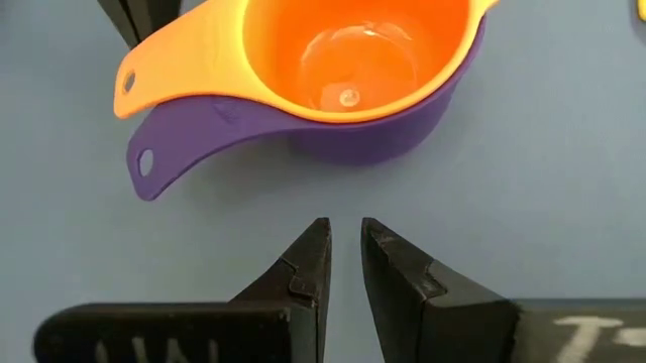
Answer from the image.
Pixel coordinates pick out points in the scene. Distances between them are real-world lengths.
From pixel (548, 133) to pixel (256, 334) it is 6.2 inches.
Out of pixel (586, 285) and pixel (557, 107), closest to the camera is pixel (586, 285).
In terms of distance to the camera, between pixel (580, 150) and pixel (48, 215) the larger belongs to pixel (48, 215).
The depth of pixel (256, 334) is 1.4 inches.
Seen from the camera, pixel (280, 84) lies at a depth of 5.4 inches.
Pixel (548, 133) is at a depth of 5.7 inches.
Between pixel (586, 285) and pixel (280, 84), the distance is 5.7 inches.
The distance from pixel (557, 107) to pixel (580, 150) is 0.9 inches.
